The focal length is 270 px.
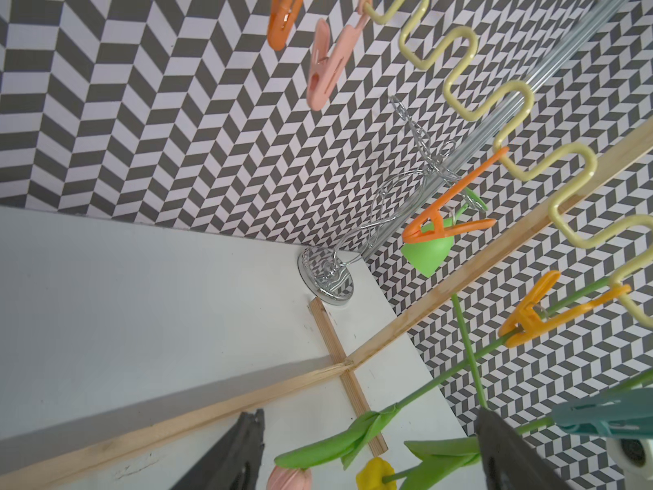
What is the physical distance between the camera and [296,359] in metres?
0.441

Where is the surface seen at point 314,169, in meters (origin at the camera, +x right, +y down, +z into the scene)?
(-0.018, -0.129, 0.525)

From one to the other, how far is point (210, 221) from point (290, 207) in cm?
15.0

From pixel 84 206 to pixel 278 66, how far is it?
0.294m

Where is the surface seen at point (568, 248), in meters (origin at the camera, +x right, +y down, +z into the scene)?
(0.524, 0.006, 0.539)

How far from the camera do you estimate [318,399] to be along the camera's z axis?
0.420 metres

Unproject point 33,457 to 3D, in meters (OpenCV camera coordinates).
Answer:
(-0.225, 0.154, 0.229)

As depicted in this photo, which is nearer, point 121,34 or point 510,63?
point 121,34

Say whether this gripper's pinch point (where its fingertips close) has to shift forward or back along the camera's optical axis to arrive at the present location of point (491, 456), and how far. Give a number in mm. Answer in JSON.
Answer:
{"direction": "back", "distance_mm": 20}

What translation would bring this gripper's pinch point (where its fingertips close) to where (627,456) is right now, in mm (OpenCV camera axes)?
(209, 89, 76)

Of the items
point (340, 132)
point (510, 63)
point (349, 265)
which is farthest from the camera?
point (349, 265)

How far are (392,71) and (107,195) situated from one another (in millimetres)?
435

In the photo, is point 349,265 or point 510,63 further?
point 349,265

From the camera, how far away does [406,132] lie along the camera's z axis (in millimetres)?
558

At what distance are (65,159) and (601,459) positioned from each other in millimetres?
1000

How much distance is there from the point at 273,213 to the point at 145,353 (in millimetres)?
308

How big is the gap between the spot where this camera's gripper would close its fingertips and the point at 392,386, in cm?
51.8

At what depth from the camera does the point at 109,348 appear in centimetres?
30.6

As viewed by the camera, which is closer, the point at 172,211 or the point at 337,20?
the point at 337,20

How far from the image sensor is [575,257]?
53.0 cm

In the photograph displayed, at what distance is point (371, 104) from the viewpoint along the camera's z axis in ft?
1.548

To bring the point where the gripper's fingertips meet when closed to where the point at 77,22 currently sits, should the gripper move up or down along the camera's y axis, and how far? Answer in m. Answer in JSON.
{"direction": "up", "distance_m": 0.230}

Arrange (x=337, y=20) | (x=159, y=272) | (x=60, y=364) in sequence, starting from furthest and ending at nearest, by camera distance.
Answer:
(x=159, y=272), (x=337, y=20), (x=60, y=364)

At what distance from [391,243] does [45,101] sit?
70.1cm

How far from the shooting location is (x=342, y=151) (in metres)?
0.522

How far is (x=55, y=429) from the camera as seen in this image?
246 millimetres

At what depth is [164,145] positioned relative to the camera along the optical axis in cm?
37.5
